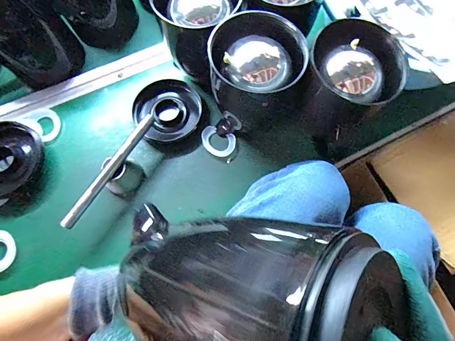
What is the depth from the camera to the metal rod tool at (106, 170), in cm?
47.7
